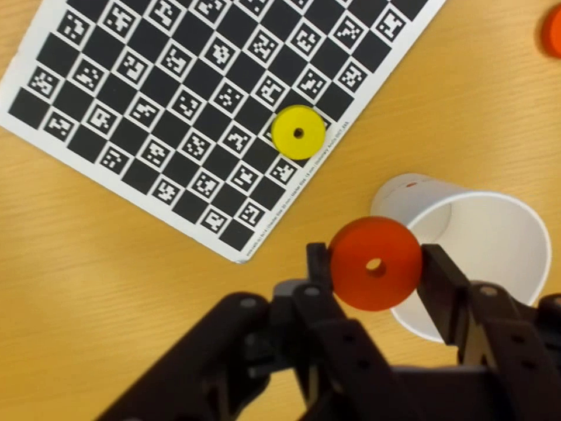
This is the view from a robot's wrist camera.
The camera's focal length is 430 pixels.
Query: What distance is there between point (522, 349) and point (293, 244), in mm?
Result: 247
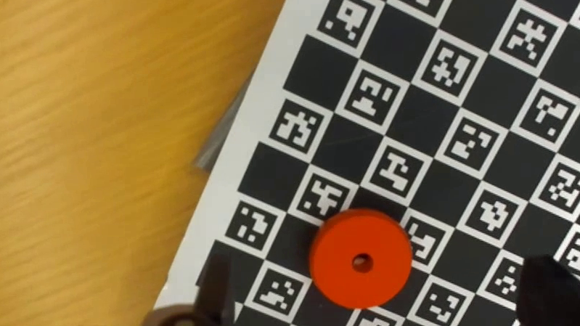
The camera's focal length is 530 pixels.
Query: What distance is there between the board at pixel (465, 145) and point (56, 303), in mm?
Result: 178
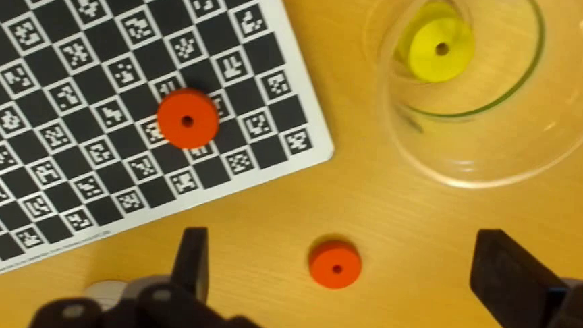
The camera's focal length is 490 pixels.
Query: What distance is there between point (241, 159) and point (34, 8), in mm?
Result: 147
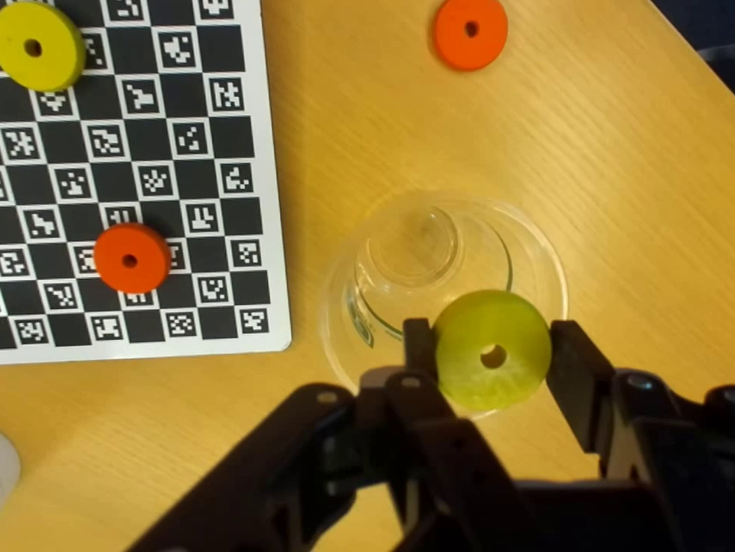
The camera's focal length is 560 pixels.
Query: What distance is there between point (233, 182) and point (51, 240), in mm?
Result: 99
